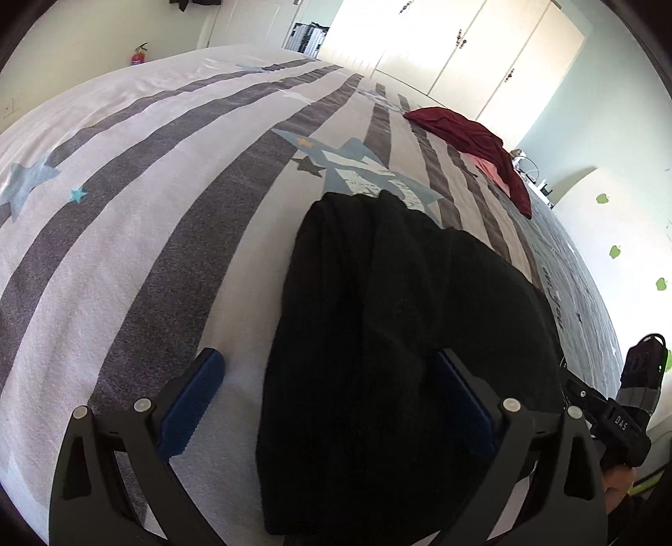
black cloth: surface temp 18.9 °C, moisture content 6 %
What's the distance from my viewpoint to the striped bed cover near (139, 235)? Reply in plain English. 11.7 cm or so.
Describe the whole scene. It's a bedroom seen through a wide-angle camera, with a bed in a grey and white striped cover with stars filling most of the view. A black cloth is at the gripper in front, and a dark red cloth lies towards the far side of the bed. White cupboards and pale walls are in the background.
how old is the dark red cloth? Can't tell its age from a photo.
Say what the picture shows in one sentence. A gripper is over a bed with a striped, star-patterned cover, with a black cloth lying between its jaws and a dark red cloth further back.
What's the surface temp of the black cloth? 18.9 °C
